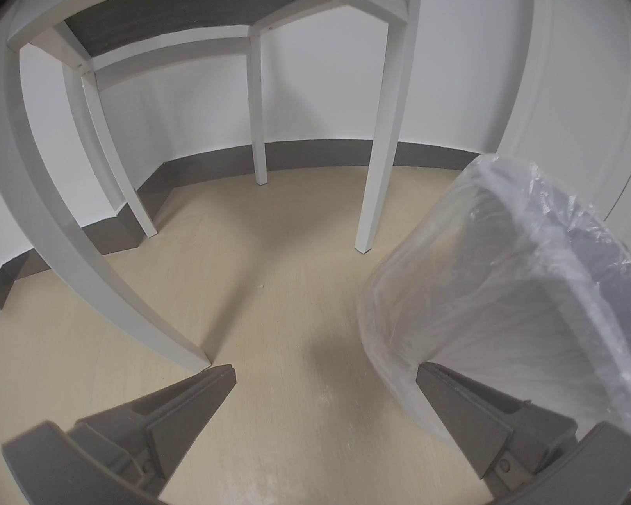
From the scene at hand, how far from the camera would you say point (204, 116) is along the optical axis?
0.476 metres

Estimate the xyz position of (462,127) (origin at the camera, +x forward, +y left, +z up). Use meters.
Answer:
(0.618, -0.579, 0.512)

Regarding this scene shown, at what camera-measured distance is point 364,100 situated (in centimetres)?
53.3

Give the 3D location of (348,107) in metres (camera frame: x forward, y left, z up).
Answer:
(0.546, -0.098, 0.450)

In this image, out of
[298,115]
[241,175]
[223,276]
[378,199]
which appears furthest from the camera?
[241,175]

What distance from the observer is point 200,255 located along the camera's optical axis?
0.371 meters

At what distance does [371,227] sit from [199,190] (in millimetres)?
526

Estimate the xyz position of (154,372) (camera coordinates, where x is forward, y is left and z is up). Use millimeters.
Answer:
(212, 232, -165)

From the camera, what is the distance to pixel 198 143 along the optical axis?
20.59 inches

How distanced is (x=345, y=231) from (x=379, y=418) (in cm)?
34.1

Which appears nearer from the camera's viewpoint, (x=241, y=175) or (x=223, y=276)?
(x=223, y=276)

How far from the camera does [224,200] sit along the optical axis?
1.674 ft

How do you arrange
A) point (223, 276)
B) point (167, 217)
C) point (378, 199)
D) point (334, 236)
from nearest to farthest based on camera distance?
1. point (378, 199)
2. point (223, 276)
3. point (334, 236)
4. point (167, 217)

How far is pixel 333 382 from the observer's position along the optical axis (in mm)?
221

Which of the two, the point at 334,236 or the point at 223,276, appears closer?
the point at 223,276

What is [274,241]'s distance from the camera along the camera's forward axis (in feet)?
1.306

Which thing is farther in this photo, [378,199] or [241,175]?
[241,175]

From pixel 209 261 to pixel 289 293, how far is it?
0.175 meters

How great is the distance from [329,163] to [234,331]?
595mm

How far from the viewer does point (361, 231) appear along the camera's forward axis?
351 mm

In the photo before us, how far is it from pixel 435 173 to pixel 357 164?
1.046ft

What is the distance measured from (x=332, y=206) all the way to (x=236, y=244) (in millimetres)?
242

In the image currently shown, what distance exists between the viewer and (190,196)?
1.758 ft
